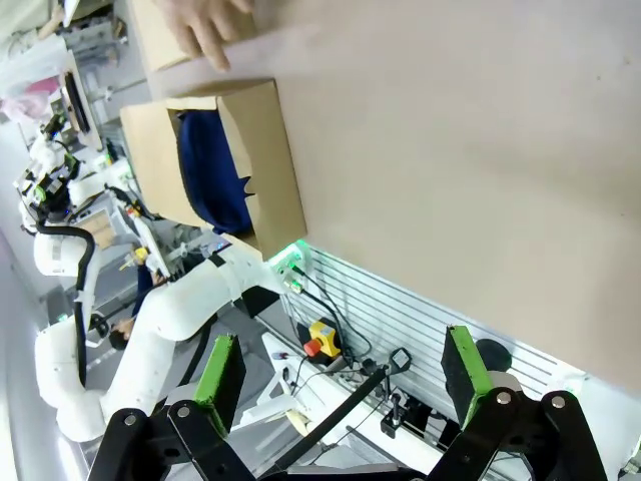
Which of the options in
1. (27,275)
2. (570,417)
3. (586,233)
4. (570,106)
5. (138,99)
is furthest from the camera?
(27,275)

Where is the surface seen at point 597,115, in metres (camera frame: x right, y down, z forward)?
(0.196, -0.094, 0.193)

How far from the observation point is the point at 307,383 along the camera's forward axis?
1038 millimetres

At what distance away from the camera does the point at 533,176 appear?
25.9cm

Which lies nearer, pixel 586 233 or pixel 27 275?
pixel 586 233

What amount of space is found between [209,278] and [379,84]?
586 millimetres

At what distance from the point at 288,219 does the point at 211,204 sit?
0.131 metres

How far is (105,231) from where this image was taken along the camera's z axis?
284.1cm

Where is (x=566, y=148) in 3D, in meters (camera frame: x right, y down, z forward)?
(0.186, -0.075, 0.225)

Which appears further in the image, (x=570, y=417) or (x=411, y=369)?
(x=411, y=369)

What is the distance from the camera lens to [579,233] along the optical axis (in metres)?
0.248

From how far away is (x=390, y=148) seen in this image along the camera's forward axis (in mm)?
359

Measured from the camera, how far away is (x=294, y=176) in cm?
50.7

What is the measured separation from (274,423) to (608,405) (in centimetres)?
296.7

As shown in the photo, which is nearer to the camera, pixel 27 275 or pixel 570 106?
pixel 570 106

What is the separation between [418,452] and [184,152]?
0.812 meters

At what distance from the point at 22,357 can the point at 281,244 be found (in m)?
3.881

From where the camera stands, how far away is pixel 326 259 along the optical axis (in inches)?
32.84

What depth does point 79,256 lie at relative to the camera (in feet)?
2.410

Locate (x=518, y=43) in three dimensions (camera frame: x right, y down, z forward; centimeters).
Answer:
(14.5, -15.0, 21.0)

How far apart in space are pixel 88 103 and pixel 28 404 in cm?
260.6

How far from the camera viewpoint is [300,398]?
3.766ft

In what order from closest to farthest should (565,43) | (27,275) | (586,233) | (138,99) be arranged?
(565,43) < (586,233) < (138,99) < (27,275)
